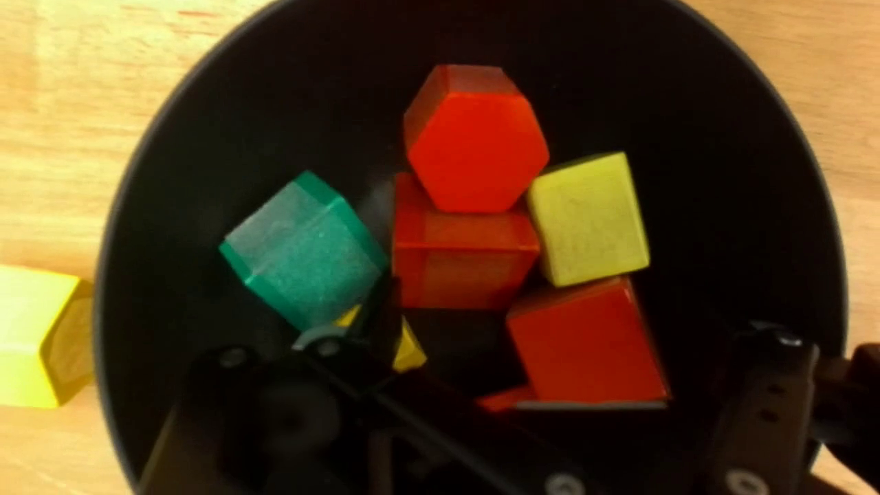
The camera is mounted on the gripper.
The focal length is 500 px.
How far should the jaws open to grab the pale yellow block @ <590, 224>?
about 2.8 cm
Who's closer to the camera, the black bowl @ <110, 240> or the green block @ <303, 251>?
the black bowl
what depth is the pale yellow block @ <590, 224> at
about 14.2 cm
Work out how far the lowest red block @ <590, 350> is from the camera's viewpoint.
about 14.8 cm
